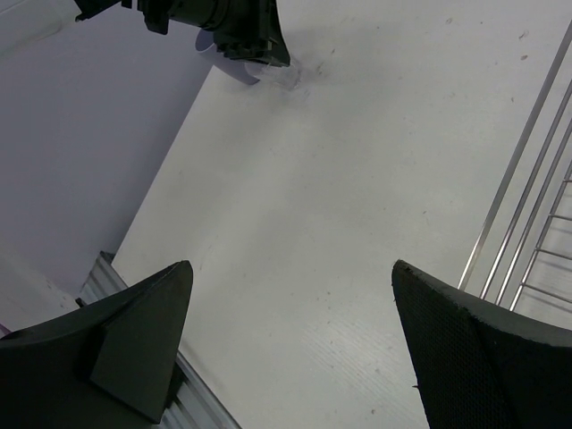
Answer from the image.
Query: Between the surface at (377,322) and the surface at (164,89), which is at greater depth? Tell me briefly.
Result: It would be the surface at (164,89).
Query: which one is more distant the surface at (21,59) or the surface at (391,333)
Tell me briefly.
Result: The surface at (21,59) is the more distant one.
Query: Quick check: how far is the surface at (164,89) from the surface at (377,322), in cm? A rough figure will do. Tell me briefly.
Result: roughly 62 centimetres
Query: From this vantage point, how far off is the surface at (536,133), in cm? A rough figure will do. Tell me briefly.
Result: Close to 32 centimetres.
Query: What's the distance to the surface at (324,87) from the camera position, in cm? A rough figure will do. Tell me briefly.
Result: That's 50 centimetres.
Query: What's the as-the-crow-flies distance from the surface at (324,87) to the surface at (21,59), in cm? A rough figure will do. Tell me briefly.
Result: My estimate is 48 centimetres.
